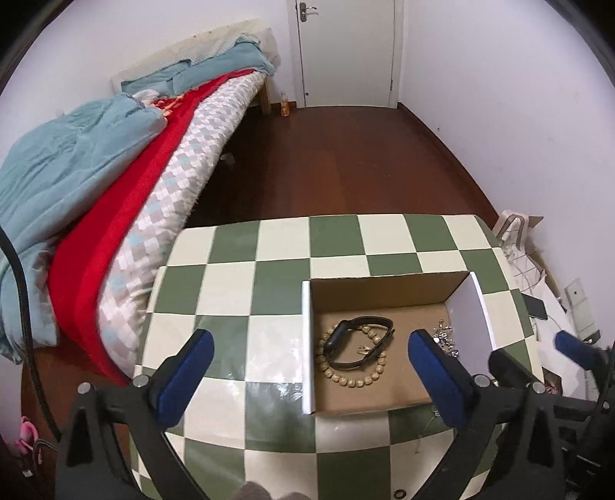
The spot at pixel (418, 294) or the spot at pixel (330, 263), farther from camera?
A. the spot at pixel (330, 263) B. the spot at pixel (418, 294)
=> A
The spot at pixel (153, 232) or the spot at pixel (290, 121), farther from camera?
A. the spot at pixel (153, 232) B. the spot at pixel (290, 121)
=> B
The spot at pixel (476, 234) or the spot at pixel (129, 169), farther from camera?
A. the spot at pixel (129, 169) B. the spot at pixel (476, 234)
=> A
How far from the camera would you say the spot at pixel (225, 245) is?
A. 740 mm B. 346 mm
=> B
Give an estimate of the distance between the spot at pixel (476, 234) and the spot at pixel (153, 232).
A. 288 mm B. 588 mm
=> B
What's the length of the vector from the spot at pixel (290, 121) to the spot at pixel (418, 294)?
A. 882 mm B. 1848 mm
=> B
